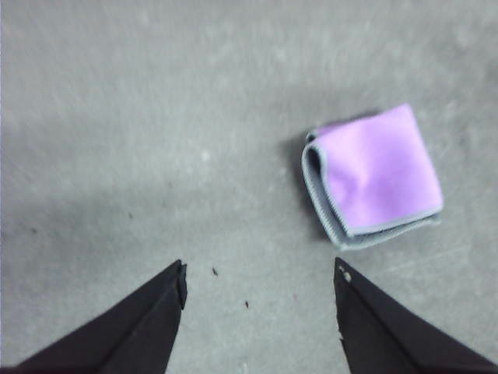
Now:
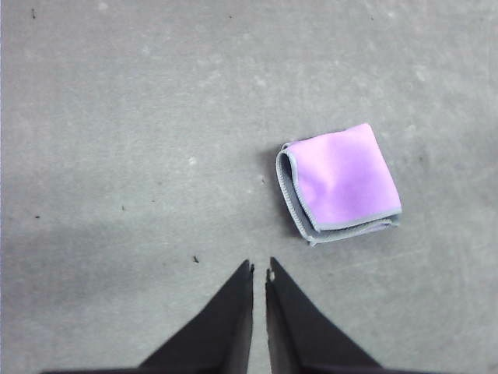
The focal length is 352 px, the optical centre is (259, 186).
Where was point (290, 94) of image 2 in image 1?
[314, 68]
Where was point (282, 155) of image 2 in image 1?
[310, 150]
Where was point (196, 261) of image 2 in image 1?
[215, 273]
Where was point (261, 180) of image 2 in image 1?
[284, 175]
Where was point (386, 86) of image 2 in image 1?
[424, 54]
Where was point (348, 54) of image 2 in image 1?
[381, 16]
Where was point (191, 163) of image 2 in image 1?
[203, 158]
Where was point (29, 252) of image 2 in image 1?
[27, 272]
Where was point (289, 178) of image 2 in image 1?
[317, 175]
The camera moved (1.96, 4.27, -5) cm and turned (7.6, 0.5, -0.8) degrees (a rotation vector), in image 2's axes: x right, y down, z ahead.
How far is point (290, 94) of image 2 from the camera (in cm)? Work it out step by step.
In image 1: (314, 68)
Lens distortion: small
Corrected for the turn = (314, 68) rotated by (-7.6, -0.5, 0.8) degrees = (310, 119)
Parallax in y = 119 - 94 = 25 px
Pixels from centre = 119 - 186 = -67 px
Depth = (focal length · move down - pixels from centre · move ahead) / parallax = (352 · 4.27 - (-67) · (-5)) / 25 = (1503.04 - 335) / 25 = 1168.04 / 25 = 46.7 cm
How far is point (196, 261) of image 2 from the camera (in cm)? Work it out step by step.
In image 1: (215, 273)
Lens distortion: small
Corrected for the turn = (215, 273) rotated by (-7.6, -0.5, 0.8) degrees = (208, 324)
Parallax in y = 324 - 261 = 63 px
Pixels from centre = 324 - 186 = 138 px
Depth = (focal length · move down - pixels from centre · move ahead) / parallax = (352 · 4.27 - 138 · (-5)) / 63 = (1503.04 - (-690)) / 63 = 2193.04 / 63 = 34.8 cm
